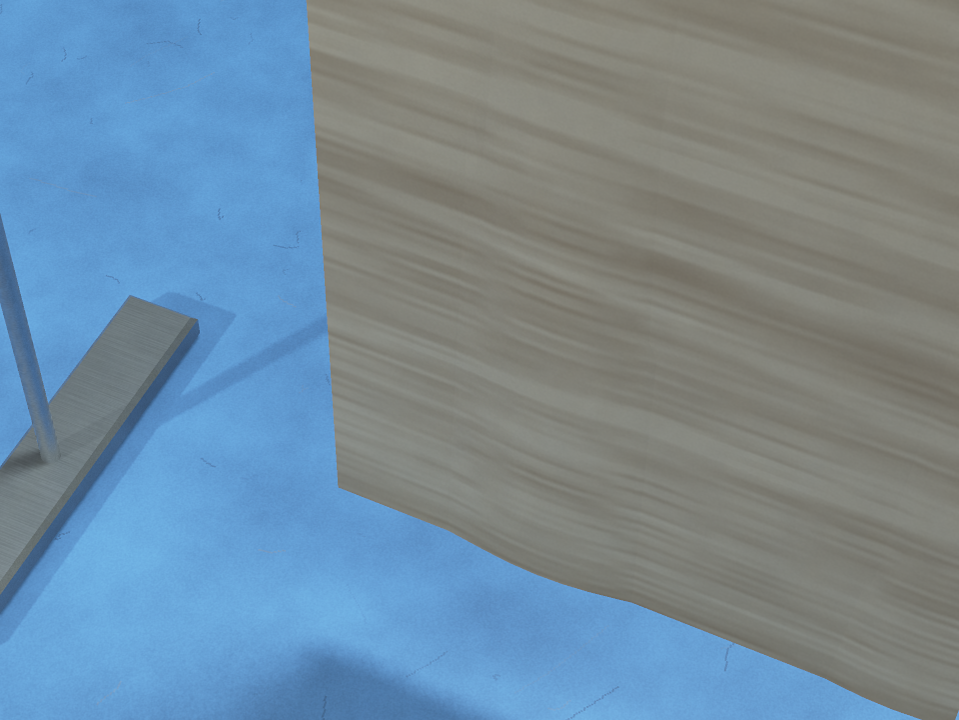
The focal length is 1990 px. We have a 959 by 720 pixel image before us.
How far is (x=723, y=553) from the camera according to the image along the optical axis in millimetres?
564

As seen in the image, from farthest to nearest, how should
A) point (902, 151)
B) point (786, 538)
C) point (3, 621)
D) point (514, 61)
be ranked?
point (3, 621), point (786, 538), point (514, 61), point (902, 151)

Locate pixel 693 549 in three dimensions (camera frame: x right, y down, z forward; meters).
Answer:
(0.061, 0.054, 0.569)

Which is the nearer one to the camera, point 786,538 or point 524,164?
point 524,164

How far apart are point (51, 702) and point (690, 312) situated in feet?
0.94

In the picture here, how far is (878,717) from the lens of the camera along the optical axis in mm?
664

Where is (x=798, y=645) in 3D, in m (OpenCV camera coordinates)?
(0.093, 0.083, 0.579)

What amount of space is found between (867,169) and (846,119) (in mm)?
14

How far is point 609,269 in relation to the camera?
19.64 inches

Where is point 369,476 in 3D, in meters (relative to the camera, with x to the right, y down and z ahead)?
(-0.034, 0.036, 0.616)

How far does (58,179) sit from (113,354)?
111mm

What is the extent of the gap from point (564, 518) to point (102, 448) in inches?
8.38

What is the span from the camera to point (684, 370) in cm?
51.5

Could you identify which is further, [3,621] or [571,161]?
[3,621]

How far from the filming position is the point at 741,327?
49.4 centimetres

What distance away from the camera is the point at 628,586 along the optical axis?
0.60m

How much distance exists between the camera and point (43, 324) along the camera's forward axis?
30.35 inches

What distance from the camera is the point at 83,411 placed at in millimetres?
729

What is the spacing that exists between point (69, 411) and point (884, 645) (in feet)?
1.05

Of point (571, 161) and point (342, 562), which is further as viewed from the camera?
point (342, 562)

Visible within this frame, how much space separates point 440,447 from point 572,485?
0.04 meters

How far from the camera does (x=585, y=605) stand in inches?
27.20

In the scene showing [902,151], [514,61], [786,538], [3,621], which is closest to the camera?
[902,151]
